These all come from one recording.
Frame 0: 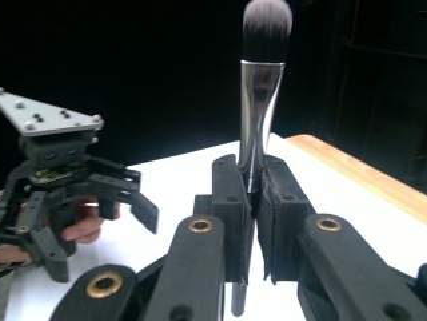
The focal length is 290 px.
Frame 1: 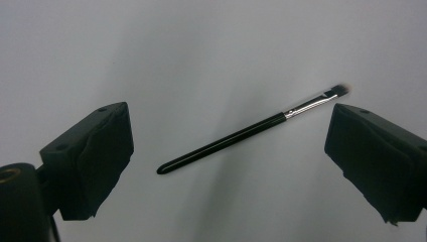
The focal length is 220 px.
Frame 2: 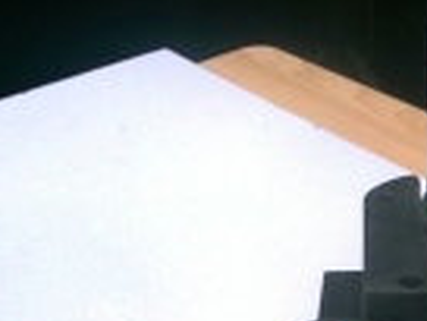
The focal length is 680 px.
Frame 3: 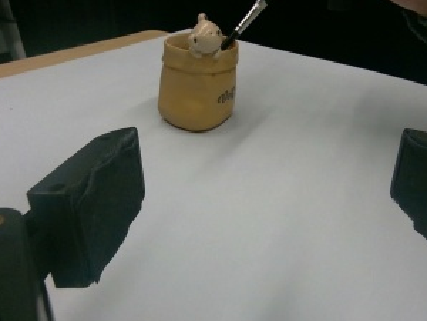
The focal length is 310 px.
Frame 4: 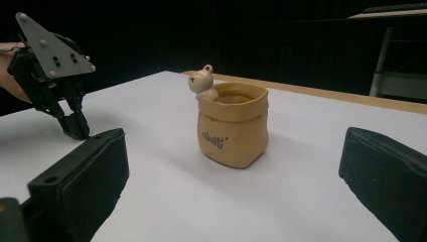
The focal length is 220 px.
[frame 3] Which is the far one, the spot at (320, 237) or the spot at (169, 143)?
The spot at (169, 143).

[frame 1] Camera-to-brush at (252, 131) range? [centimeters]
16.5 centimetres.

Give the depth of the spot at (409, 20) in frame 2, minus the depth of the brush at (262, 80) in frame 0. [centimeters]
135.3 centimetres.

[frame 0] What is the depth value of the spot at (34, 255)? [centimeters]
20.4 centimetres.

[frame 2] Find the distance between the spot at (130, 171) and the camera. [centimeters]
46.3 centimetres.

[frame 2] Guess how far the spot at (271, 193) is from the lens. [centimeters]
42.2 centimetres.

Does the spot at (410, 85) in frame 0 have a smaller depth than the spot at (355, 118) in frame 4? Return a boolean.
False

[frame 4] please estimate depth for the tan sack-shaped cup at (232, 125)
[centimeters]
22.1 centimetres.

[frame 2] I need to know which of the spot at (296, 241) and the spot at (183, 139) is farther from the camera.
The spot at (183, 139).

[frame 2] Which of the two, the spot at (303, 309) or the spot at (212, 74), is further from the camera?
The spot at (212, 74).

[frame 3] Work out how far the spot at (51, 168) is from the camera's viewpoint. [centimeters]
25.9 centimetres.

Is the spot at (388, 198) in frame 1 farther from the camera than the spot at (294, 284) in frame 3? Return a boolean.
False

